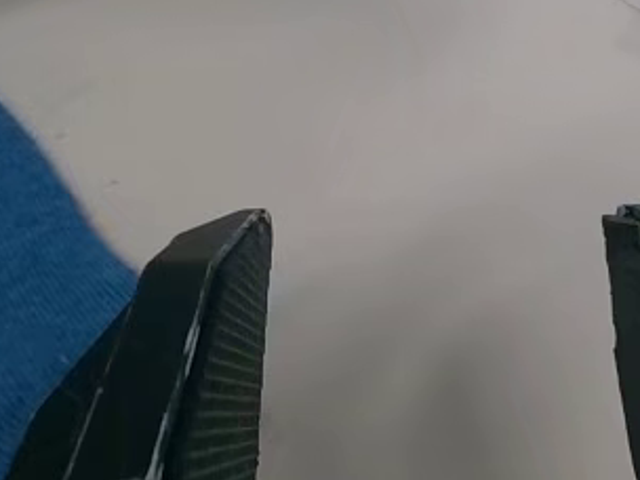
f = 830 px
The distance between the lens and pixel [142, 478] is 6.1 centimetres.
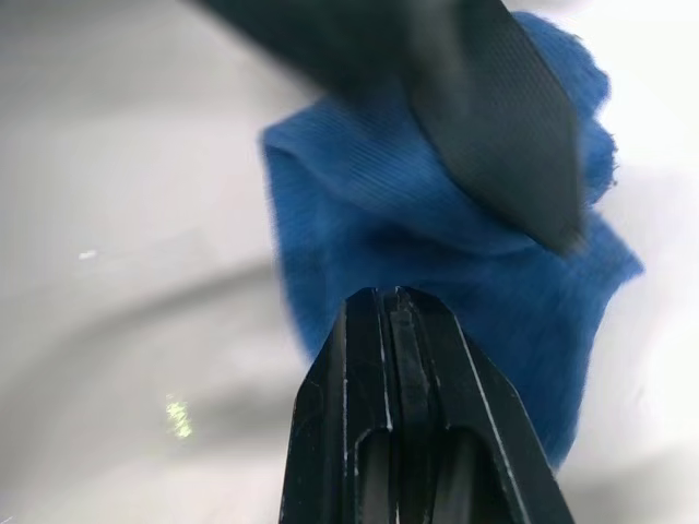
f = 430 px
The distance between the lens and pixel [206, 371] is 12.2 centimetres.
